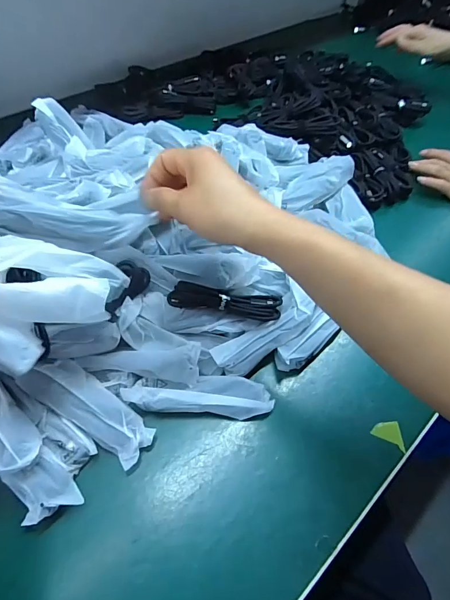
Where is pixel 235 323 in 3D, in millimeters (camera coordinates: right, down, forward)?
(11, 24, 376)

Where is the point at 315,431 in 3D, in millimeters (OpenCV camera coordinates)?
(87, 127, 352)

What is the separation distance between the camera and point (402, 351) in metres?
0.24

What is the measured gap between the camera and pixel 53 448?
0.31 metres

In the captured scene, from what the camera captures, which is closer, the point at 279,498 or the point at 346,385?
the point at 279,498

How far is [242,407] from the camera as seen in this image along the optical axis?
1.113 feet

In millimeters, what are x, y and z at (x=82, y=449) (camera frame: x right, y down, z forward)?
(-120, 126, 309)

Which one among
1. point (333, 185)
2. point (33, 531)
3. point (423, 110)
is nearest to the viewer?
point (33, 531)

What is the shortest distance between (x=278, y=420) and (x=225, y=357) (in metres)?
0.08

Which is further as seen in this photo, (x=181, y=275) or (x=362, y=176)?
(x=362, y=176)

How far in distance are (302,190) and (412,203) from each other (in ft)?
0.80

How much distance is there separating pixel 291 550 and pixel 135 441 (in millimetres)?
154

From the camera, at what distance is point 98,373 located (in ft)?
1.14

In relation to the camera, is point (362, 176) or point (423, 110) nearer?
point (362, 176)

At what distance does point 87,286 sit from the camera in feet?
0.83

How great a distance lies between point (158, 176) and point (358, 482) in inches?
12.61

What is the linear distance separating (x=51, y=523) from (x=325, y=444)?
0.802 feet

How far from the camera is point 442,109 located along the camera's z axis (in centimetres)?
90.5

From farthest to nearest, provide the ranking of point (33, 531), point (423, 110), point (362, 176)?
point (423, 110) → point (362, 176) → point (33, 531)

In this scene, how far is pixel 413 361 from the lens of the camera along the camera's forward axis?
0.782 feet

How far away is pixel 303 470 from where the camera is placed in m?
0.33

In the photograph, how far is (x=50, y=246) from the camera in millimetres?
265

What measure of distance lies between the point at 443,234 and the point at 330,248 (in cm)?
45.5
